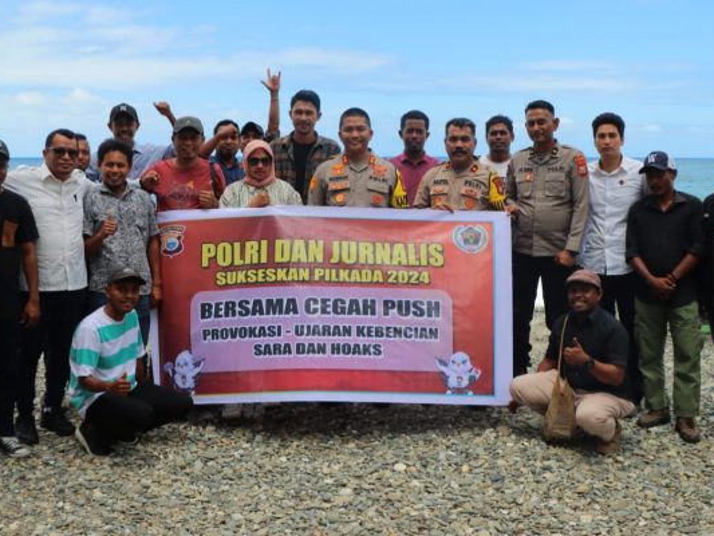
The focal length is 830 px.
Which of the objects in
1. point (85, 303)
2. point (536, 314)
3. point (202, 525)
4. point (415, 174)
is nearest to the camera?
point (202, 525)

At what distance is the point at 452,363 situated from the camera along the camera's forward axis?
6.26 m

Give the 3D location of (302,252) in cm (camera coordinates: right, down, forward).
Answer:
(-41, -11, 620)

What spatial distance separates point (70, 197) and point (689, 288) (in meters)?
4.45

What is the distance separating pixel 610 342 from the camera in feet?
18.8

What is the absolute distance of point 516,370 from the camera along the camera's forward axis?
6.98 m

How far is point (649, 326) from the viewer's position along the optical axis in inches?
246

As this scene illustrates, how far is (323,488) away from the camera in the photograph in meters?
5.24

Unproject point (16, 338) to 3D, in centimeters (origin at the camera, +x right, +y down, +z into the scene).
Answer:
(-225, 46, 550)

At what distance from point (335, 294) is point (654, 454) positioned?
2532 millimetres

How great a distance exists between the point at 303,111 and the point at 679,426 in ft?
13.2

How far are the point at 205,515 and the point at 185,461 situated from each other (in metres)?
0.83

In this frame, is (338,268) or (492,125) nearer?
(338,268)

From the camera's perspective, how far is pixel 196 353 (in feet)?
20.5

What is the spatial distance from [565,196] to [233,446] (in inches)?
123

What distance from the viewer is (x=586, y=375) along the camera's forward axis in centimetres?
596

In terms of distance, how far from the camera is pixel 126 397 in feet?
18.6

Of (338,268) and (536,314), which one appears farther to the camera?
(536,314)

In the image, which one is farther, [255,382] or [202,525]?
[255,382]

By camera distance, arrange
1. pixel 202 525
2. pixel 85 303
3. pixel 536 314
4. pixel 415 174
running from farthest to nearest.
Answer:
pixel 536 314, pixel 415 174, pixel 85 303, pixel 202 525

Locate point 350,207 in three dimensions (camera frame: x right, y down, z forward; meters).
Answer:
(-0.05, -0.46, 6.34)

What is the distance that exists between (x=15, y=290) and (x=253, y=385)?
1.79m

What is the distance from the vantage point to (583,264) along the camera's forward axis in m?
6.47
